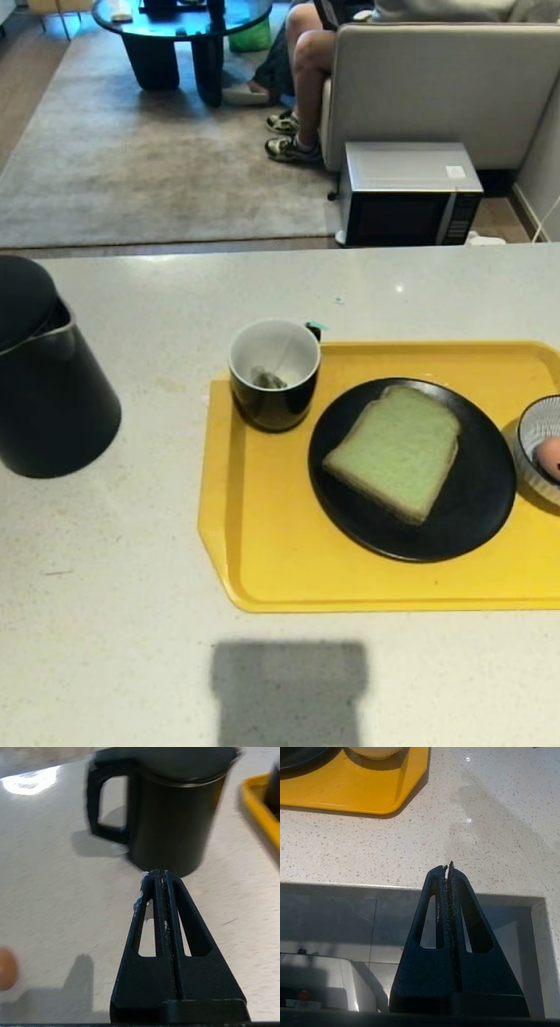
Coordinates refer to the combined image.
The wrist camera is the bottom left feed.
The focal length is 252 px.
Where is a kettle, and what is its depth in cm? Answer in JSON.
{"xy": [169, 809], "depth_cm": 29.1}
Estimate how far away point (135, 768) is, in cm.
26.8
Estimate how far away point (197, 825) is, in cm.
31.7
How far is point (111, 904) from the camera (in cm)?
38.8
